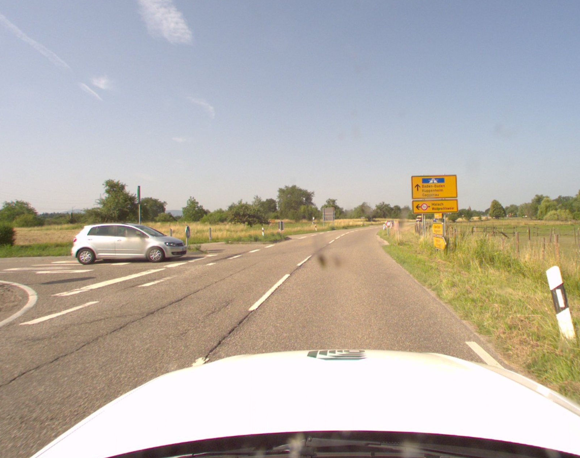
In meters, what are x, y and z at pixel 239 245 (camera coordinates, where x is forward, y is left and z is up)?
(24.84, 3.29, -1.06)

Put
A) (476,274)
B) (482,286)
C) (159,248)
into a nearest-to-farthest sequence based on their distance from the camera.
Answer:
(482,286), (476,274), (159,248)

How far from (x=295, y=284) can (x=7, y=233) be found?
24761 millimetres

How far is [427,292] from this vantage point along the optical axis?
716cm

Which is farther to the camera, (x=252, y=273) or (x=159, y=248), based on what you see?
(x=159, y=248)

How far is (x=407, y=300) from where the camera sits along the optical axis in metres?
6.45

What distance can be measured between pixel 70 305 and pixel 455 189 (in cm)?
1649

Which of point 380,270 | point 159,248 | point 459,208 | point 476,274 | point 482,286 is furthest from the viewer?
point 459,208

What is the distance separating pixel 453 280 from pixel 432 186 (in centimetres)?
1075

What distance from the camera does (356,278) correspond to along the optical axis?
921 cm

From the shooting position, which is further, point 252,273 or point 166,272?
point 166,272

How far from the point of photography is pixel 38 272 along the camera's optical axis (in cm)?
1324

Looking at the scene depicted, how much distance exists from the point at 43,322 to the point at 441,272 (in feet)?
29.7

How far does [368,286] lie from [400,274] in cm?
207

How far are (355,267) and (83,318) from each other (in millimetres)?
7587

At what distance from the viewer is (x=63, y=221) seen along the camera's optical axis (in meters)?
73.7

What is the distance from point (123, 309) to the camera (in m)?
6.80

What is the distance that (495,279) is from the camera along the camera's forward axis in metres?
9.13

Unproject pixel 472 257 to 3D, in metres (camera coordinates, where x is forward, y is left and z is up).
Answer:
(10.85, -5.97, -0.91)

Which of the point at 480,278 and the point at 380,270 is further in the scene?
the point at 380,270

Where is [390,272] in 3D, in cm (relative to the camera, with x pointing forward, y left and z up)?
(1018, -301, -126)

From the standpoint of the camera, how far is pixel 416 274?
9195 millimetres

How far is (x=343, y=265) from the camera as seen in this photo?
12.0 m
